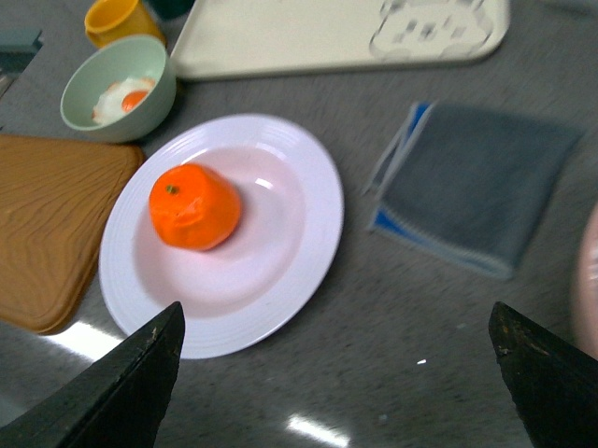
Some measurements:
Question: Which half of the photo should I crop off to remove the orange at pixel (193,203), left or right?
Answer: left

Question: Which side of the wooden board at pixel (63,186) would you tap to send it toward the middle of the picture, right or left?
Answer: left

